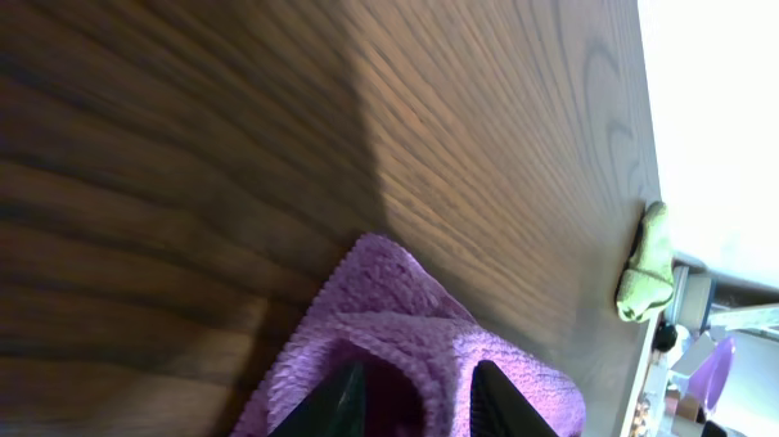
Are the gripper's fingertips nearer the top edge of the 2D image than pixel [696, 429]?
yes
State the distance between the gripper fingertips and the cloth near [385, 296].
~5 centimeters
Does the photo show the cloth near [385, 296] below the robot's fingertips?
no
